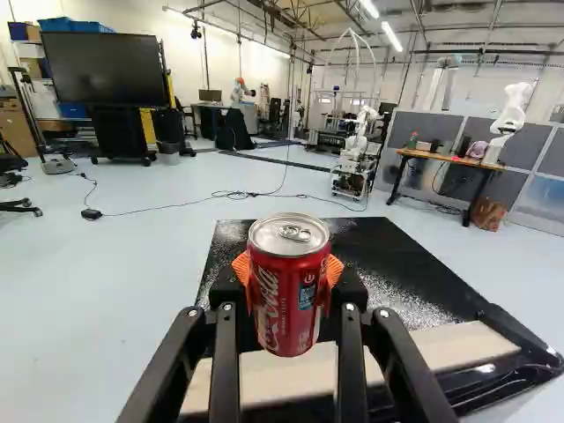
The spot at 77,228 sits deeper in the scene than the spot at 343,363, by one hundred seventy-two centimetres.
The spot at 494,33 sits deeper in the scene than the spot at 433,212, by two hundred fourteen centimetres.
The spot at 253,31 sits deeper in the scene than the spot at 159,323, by four hundred seventy-seven centimetres.
The depth of the spot at 131,269 is one hundred forty-four centimetres.
The distance separating the spot at 343,363 and the spot at 77,228 is roughly two hundred fifty-five centimetres.
The distance from the spot at 253,31 to the spot at 159,323 is seven hundred sixty-one centimetres.
The distance separating the spot at 494,33 and the spot at 433,212 is roughly five hundred ninety-eight centimetres.
